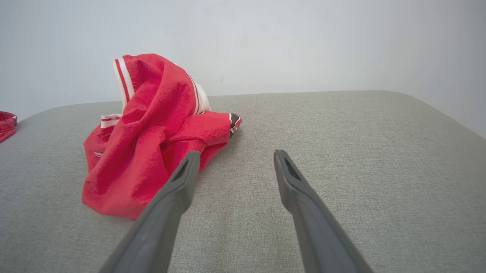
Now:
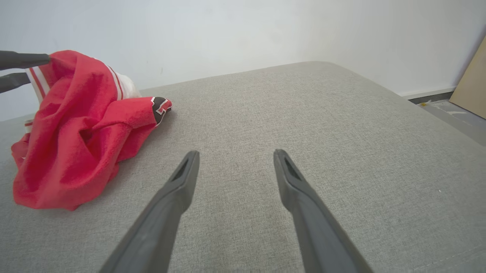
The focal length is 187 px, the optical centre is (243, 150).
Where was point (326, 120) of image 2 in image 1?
[421, 171]
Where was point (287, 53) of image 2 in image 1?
[357, 77]
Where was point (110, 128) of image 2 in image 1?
[187, 143]
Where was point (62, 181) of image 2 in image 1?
[134, 195]
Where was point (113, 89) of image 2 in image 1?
[193, 101]
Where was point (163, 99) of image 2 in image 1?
[237, 117]
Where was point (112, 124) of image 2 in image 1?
[190, 140]
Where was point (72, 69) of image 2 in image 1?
[157, 75]
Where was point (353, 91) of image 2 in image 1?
[449, 138]
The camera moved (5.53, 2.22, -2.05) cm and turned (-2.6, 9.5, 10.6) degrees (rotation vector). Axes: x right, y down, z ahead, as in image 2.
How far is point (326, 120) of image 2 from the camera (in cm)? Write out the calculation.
In image 1: (421, 171)
Lens distortion: too large to triangulate
Depth by eye: about 26.7 cm
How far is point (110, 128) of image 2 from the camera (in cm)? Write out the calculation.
In image 1: (187, 143)
Lens distortion: small
Corrected for the turn = (187, 143) rotated by (2.6, -9.5, -10.6) degrees = (150, 148)
Shift in x = 150 - 110 = 40 px
Pixels from centre = 150 - 243 = -93 px
Depth = (focal length * move right - pixels from centre * move ahead) / shift = (187 * 5.53 - (-93) * (-2.05)) / 40 = (1034.11 - 190.65) / 40 = 843.46 / 40 = 21.1 cm
